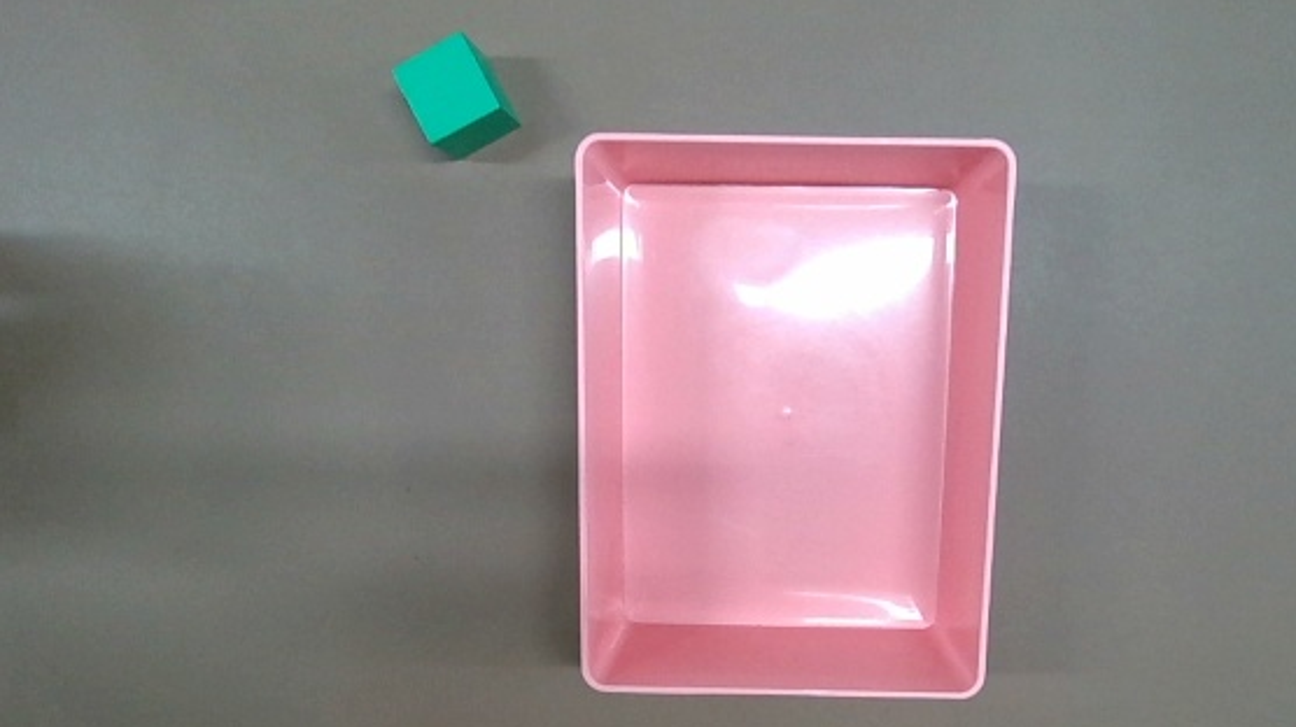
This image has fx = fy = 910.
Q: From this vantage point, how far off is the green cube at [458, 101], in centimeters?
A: Depth: 53 cm.
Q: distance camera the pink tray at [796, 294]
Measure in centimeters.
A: Depth: 59 cm.
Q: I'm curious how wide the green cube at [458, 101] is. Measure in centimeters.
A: Close to 5 cm.
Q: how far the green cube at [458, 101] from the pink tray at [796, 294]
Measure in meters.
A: Around 0.24 m.
